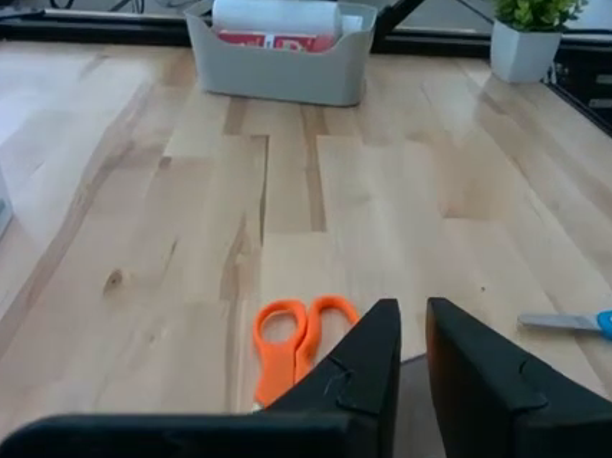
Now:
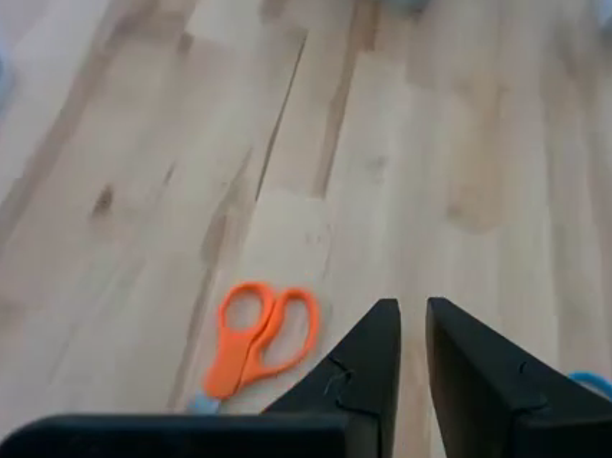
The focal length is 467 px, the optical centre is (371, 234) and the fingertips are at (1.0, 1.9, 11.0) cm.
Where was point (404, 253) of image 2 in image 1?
[418, 250]
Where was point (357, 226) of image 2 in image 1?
[364, 243]
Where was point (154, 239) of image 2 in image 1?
[170, 293]
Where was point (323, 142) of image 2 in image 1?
[309, 195]
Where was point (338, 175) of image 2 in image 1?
[332, 214]
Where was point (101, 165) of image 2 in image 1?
[107, 256]
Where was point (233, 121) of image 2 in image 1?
[222, 200]
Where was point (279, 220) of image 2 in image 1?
[288, 254]
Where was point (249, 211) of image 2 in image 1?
[257, 254]
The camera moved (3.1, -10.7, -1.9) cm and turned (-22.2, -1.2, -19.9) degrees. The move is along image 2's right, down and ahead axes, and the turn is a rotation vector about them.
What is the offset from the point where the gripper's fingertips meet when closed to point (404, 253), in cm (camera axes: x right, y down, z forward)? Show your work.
Match in image 1: (418, 250)
Lens distortion: small
Without the rotation = (418, 250) rotated by (22.2, 1.2, 19.9) degrees = (455, 84)
Parallax in y = 84 - 253 = -169 px
Pixels from centre = 84 - 234 = -150 px
Depth = (focal length * move down - pixels from centre * move ahead) / parallax = (467 * (-10.7) - (-150) * (-1.9)) / (-169) = (-4996.9 - 285) / (-169) = -5281.9 / (-169) = 31.3 cm
Right of the camera = (x - centre x) * depth / focal length = (404 - 371) * 31.3 / 467 = 2.2 cm
Down from the camera = (y - centre y) * depth / focal length = (253 - 234) * 31.3 / 467 = 1.3 cm
From the fingertips = (right, down, depth) - fingertips = (2.2, 1.3, 31.3) - (1.0, 1.9, 11.0) = (1.2, -0.6, 20.3) cm
Between the fingers? no
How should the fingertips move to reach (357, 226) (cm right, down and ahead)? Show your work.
Match in image 1: (364, 243)
Lens distortion: small
Without the rotation = (364, 243) rotated by (22.2, 1.2, 19.9) degrees = (404, 56)
Parallax in y = 56 - 226 = -170 px
Pixels from centre = 56 - 234 = -178 px
Depth = (focal length * move down - pixels from centre * move ahead) / parallax = (467 * (-10.7) - (-178) * (-1.9)) / (-170) = (-4996.9 - 338.2) / (-170) = -5335.1 / (-170) = 31.4 cm
Right of the camera = (x - centre x) * depth / focal length = (357 - 371) * 31.4 / 467 = -0.9 cm
Down from the camera = (y - centre y) * depth / focal length = (226 - 234) * 31.4 / 467 = -0.5 cm
From the fingertips = (right, down, depth) - fingertips = (-0.9, -0.5, 31.4) - (1.0, 1.9, 11.0) = (-1.9, -2.4, 20.4) cm
Between the fingers? no
